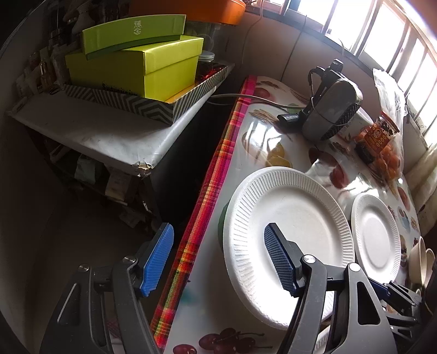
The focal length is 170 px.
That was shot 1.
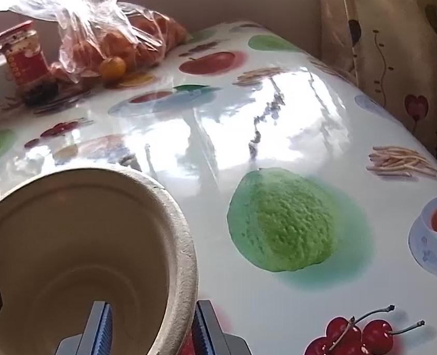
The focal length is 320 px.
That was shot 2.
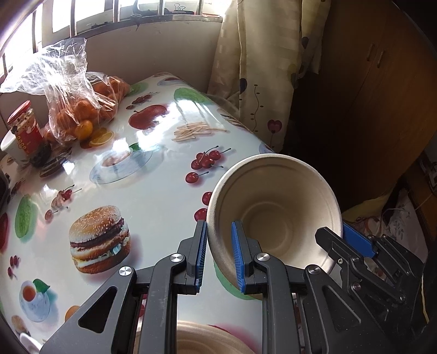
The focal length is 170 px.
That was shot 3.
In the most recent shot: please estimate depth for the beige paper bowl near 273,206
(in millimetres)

173 mm

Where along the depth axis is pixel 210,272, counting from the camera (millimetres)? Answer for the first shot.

127 mm

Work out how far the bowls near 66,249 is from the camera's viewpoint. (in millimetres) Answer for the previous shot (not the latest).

154 mm

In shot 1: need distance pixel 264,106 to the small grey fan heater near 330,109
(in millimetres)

131 mm

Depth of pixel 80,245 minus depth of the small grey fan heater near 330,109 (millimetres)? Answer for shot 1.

356 mm

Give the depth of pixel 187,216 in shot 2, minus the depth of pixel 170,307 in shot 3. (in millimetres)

162 mm

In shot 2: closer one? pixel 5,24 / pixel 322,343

Pixel 322,343

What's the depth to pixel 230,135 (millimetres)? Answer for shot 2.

284 mm

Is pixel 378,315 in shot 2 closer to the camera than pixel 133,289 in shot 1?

Nope

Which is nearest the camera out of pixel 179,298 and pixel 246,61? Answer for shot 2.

Pixel 179,298

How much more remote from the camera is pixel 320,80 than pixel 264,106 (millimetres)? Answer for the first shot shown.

116 mm

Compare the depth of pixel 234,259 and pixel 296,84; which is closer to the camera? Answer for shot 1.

Pixel 234,259

